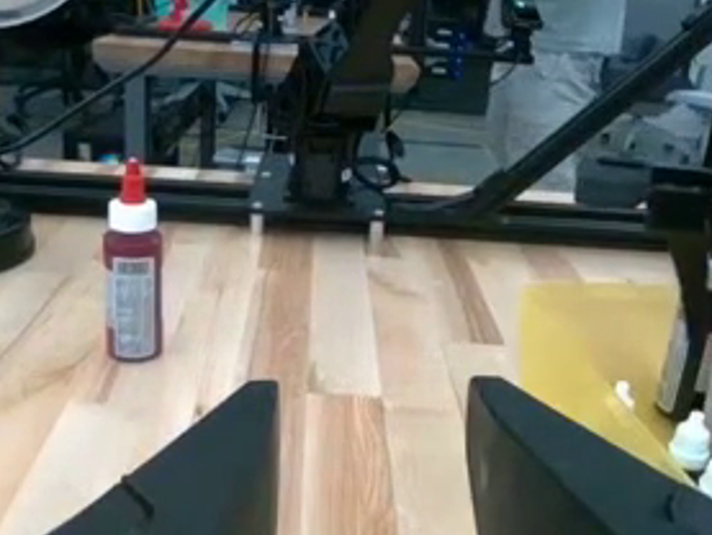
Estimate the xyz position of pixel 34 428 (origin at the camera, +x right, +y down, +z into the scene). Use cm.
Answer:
(-16.7, 8.3, 42.0)

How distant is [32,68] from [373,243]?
9.482ft

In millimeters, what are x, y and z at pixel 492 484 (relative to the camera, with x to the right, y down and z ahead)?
(15, 25, 95)

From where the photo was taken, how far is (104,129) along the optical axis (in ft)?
7.270

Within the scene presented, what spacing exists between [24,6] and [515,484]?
0.533 metres

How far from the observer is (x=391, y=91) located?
72.2 centimetres

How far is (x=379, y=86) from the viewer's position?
704 mm

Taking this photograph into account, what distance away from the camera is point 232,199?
2.531 feet

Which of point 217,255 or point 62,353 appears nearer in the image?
point 62,353

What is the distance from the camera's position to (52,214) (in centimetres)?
74.5

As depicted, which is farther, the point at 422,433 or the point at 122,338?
the point at 122,338

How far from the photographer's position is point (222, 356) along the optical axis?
0.514 meters

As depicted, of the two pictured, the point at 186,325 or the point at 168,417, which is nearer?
the point at 168,417

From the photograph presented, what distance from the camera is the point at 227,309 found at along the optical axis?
0.581 meters

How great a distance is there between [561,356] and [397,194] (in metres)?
0.424

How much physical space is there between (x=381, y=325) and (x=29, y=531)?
0.291m

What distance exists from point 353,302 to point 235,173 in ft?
0.923

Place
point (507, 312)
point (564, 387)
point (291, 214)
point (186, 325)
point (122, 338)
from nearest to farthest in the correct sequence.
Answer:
1. point (564, 387)
2. point (122, 338)
3. point (186, 325)
4. point (507, 312)
5. point (291, 214)

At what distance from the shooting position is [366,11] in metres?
0.650

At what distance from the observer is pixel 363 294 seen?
62.9 centimetres

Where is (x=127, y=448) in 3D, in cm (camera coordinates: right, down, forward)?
(-11.5, 9.1, 41.1)

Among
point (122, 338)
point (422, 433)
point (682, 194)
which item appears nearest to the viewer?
point (682, 194)

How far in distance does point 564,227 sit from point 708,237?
38.5cm
